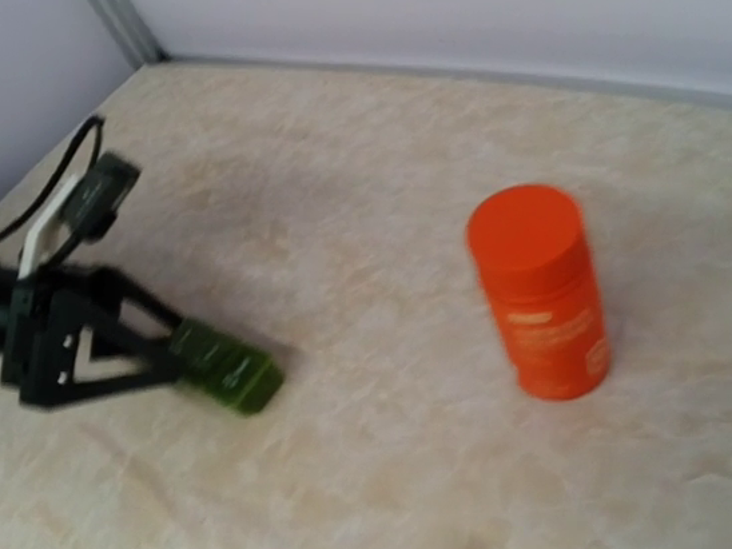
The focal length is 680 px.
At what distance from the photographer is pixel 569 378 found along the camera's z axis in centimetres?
32.3

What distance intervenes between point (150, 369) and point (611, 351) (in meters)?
0.25

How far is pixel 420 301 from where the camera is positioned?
0.42 m

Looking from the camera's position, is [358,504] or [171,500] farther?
[171,500]

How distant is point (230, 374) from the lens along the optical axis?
1.316ft

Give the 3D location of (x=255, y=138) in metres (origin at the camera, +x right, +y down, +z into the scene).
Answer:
(-0.103, -0.127, 0.626)

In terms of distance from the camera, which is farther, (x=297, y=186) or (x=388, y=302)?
(x=297, y=186)

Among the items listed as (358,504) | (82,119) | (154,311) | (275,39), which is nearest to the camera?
(358,504)

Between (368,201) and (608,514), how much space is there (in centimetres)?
28.9

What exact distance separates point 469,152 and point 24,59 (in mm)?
630

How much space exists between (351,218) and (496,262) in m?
0.23

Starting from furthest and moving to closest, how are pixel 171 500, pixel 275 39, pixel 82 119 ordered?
1. pixel 82 119
2. pixel 275 39
3. pixel 171 500

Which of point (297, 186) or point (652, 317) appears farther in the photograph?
point (297, 186)

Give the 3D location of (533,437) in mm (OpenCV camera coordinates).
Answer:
(84, 82, 333)

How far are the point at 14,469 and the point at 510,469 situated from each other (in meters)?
0.35

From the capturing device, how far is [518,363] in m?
0.33

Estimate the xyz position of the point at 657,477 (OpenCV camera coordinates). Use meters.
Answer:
(0.136, 0.094, 0.295)

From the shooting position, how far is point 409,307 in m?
0.42

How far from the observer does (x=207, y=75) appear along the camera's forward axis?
765 mm

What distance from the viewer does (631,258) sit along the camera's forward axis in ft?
1.26

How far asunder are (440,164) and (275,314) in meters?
0.17

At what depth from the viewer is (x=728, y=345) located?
324 millimetres

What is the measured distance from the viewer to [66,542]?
39.1 cm
